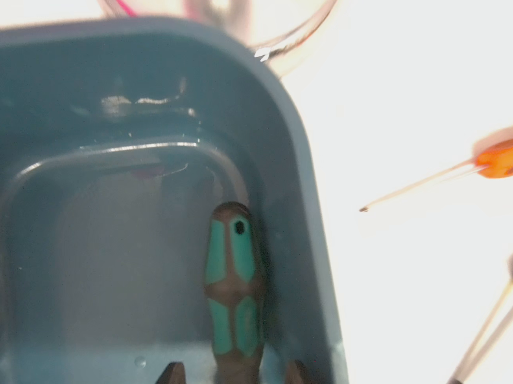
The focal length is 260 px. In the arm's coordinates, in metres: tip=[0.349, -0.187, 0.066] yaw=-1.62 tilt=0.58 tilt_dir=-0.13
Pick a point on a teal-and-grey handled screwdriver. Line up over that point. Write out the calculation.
Teal-and-grey handled screwdriver: at (235, 283)
Spot straight below the gripper: (218, 346)
Gap right in the picture ≈ 0.007 m
Gap up in the picture ≈ 0.026 m
Picture right, in the arm's axes = (cos(yaw), sin(yaw)) = (cos(-1.62), sin(-1.62)) = (-0.049, -0.999)
Picture up, in the arm's axes = (-sin(yaw), cos(yaw)) = (0.999, -0.049)
Move = gap right · picture right + gap up · picture up = 0.007 · (-0.049, -0.999) + 0.026 · (0.999, -0.049) = (0.026, -0.008) m
New position = tip + move = (0.349, -0.187) + (0.026, -0.008) = (0.375, -0.195) m
Distance to move = √(0.026² + (-0.008)²) = 0.027 m
Lined up before moving (within 0.02 m)? 0.027 ≥ 0.02, so no
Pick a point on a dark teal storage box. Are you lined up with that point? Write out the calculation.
Dark teal storage box: at (35, 160)
Spot straight below the gripper: (218, 346)
Gap right in the picture ≈ -0.095 m
Gap up in the picture ≈ 0.083 m
Picture right, in the arm's axes = (cos(yaw), sin(yaw)) = (cos(-1.62), sin(-1.62)) = (-0.049, -0.999)
Picture up, in the arm's axes = (-sin(yaw), cos(yaw)) = (0.999, -0.049)
Move = gap right · picture right + gap up · picture up = -0.095 · (-0.049, -0.999) + 0.083 · (0.999, -0.049) = (0.088, 0.091) m
New position = tip + move = (0.349, -0.187) + (0.088, 0.091) = (0.437, -0.096) m
Distance to move = √(0.088² + 0.091²) = 0.127 m
Lined up (within 0.02 m)? 0.127 ≥ 0.02, so no
